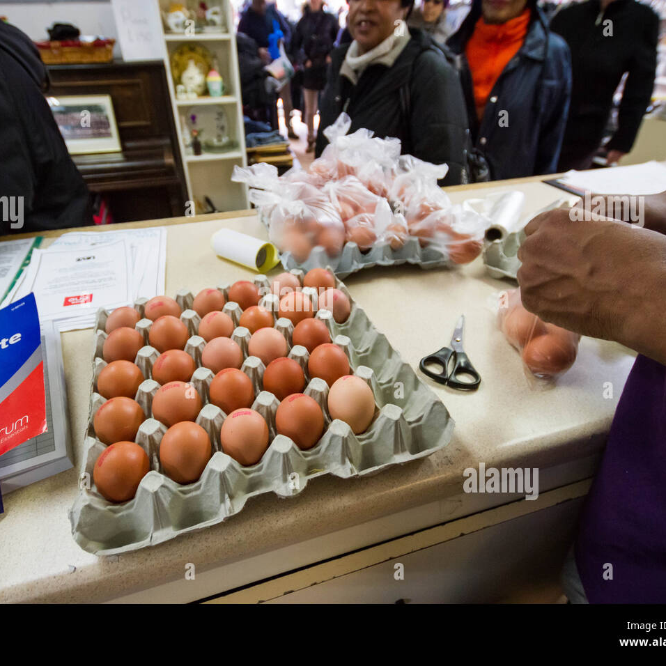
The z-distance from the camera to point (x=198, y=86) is 174.9 cm.
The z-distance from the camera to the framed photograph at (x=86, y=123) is 151.9 cm.
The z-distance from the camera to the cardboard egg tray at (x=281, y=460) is 39.1 cm.
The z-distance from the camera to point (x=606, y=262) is 38.3 cm.
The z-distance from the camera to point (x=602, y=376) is 50.4 cm.
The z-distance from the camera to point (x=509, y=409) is 47.1 cm.
